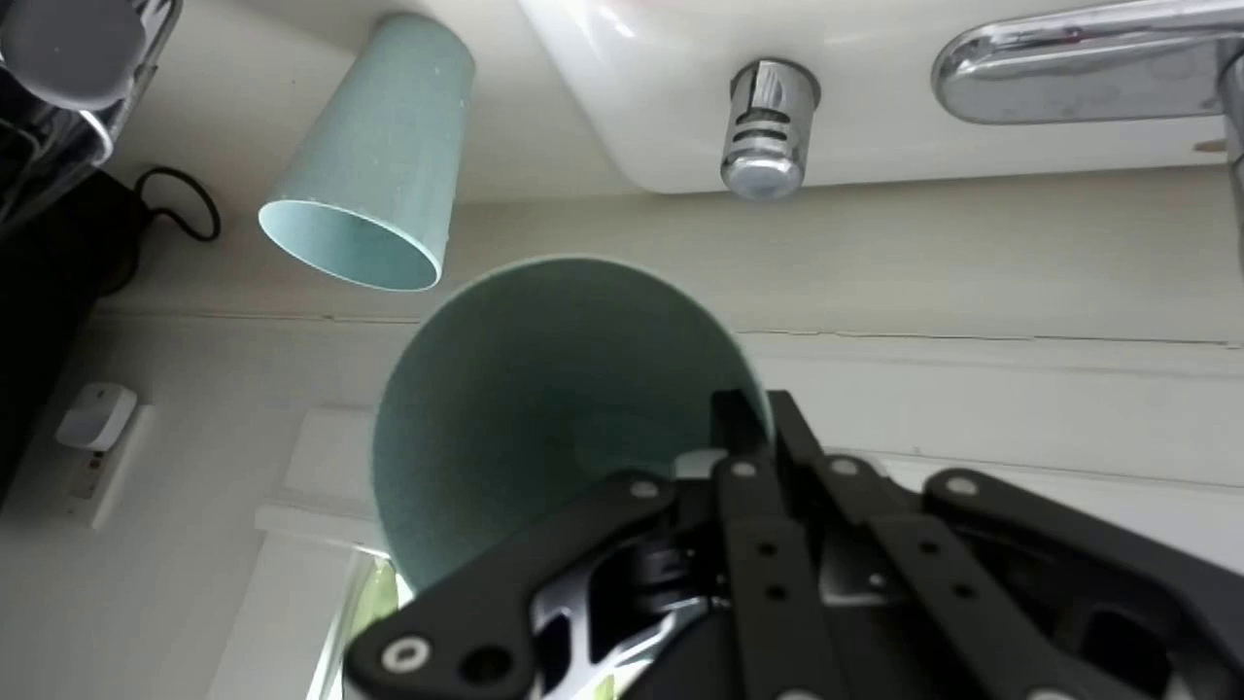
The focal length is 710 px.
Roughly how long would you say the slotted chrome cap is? approximately 6.7 cm
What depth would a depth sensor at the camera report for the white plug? approximately 64.5 cm
